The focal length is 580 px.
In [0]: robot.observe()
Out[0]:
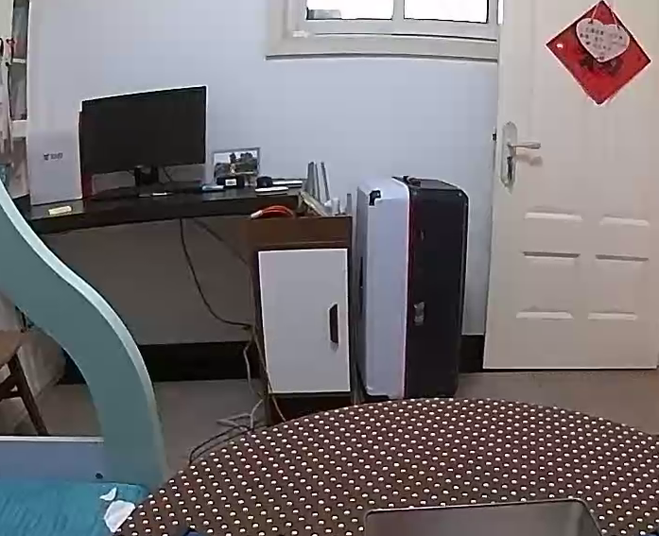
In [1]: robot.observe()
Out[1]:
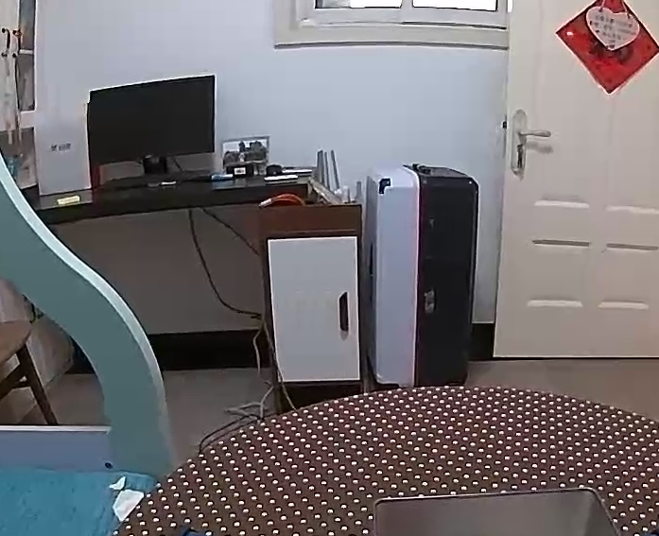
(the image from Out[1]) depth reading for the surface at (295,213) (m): 1.7
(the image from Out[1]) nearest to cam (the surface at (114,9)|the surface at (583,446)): surface at (583,446)
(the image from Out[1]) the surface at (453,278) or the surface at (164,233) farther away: surface at (164,233)
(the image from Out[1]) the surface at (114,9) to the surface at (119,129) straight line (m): 0.5
